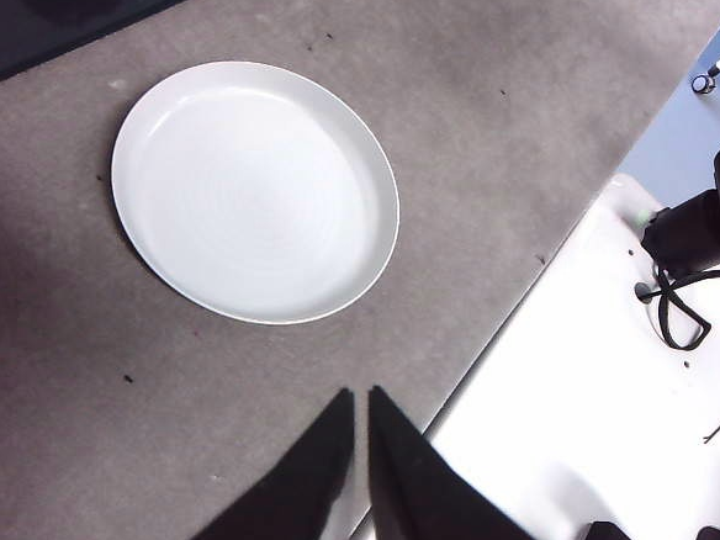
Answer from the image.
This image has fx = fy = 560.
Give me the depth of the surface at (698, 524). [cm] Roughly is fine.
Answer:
43
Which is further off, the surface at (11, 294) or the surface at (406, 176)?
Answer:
surface at (406, 176)
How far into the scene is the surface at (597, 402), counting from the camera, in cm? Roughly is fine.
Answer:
43
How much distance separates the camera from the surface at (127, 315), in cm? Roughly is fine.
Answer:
32
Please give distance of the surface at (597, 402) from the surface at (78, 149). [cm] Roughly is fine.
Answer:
40
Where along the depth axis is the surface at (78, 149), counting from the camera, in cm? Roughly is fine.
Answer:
34
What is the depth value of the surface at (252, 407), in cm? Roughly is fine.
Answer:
33
